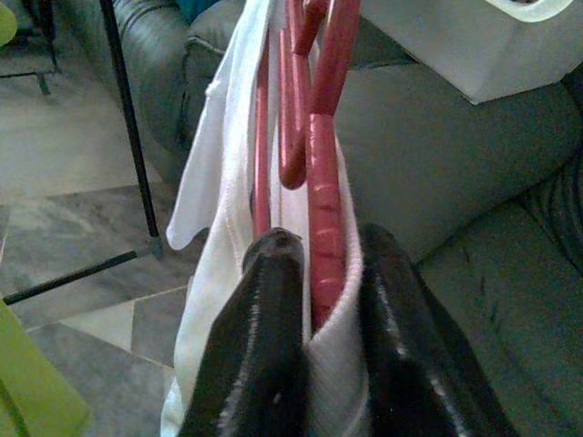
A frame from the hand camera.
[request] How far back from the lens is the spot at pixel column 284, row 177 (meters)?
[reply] Maybe 0.104 meters.
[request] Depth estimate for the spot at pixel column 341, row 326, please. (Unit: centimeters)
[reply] About 6.2 centimeters from the camera.
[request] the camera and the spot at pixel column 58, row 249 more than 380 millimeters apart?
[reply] Yep.
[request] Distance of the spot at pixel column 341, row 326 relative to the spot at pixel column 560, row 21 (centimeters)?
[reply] It's about 52.3 centimeters.
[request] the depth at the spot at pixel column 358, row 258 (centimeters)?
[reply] 6.8 centimeters from the camera.
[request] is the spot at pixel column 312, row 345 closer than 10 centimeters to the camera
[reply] Yep.
